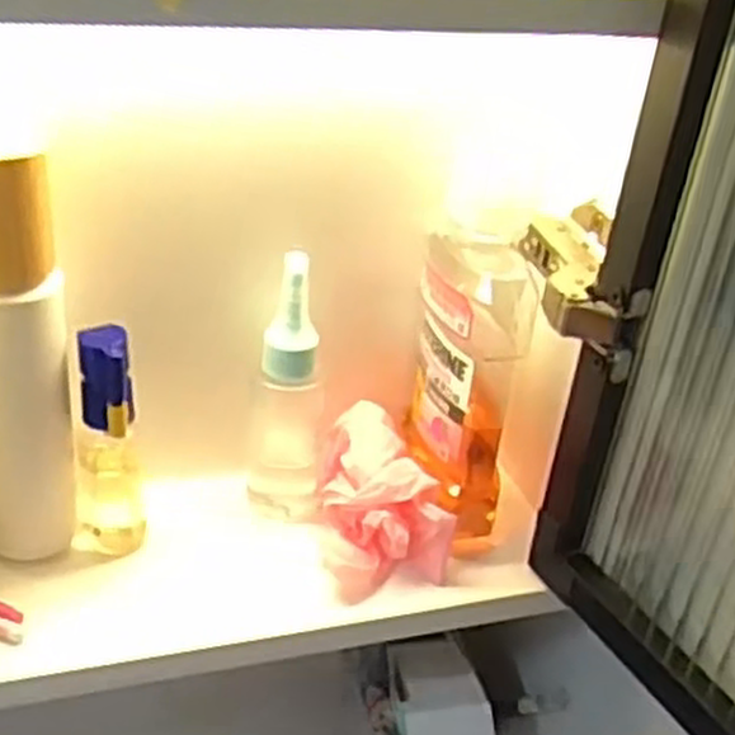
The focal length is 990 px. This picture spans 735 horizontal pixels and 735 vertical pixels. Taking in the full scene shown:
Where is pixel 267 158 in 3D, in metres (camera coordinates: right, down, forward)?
(-0.042, -0.086, 0.415)

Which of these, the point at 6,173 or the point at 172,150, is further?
the point at 172,150

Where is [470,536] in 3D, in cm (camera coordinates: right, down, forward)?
(4.8, 7.9, 46.1)

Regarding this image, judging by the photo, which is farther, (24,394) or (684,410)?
(684,410)

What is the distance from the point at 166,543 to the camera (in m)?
0.44

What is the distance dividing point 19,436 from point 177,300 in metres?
0.09

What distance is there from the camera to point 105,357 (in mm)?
377

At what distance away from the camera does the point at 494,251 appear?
41.1cm

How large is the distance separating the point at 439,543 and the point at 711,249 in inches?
7.74

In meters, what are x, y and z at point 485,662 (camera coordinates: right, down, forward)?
(0.072, 0.179, 0.598)

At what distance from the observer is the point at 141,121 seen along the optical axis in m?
0.40

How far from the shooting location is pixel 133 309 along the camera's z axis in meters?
0.43

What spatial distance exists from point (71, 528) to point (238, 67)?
0.20 meters

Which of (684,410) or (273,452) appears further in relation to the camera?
(684,410)

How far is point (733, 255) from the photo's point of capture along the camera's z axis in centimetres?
48.3

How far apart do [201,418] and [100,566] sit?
3.08 inches

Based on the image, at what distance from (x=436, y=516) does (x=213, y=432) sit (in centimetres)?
10.8

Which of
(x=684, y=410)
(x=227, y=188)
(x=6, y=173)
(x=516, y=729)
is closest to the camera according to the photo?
(x=6, y=173)

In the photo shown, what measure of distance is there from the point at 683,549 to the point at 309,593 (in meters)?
0.25

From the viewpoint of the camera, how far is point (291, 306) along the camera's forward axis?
416mm

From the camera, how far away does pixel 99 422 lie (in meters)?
0.40

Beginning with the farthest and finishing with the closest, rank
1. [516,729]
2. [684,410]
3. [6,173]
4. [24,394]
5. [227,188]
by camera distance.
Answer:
[516,729], [684,410], [227,188], [24,394], [6,173]

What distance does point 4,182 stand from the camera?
0.34 metres
